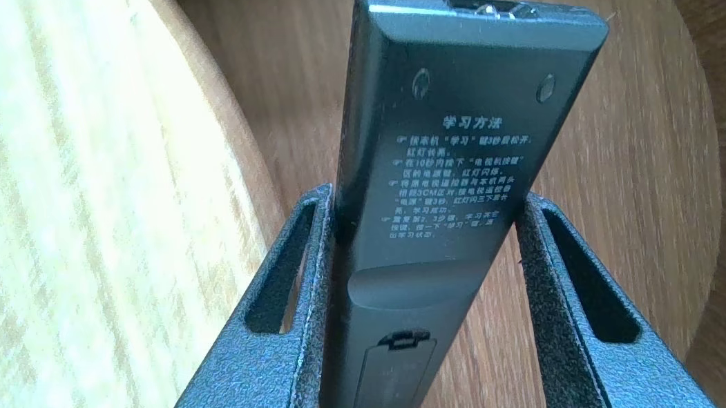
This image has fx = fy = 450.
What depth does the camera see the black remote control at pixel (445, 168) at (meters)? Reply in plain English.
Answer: From the lens, the black remote control at pixel (445, 168) is about 0.094 m away.
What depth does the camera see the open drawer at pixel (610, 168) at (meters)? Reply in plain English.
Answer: From the lens, the open drawer at pixel (610, 168) is about 0.198 m away.
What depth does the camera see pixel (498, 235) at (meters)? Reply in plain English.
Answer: From the lens, pixel (498, 235) is about 0.112 m away.
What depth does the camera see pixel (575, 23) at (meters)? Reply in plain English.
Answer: From the lens, pixel (575, 23) is about 0.080 m away.
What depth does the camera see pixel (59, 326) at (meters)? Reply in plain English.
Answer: From the lens, pixel (59, 326) is about 0.124 m away.
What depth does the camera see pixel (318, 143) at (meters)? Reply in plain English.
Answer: From the lens, pixel (318, 143) is about 0.214 m away.
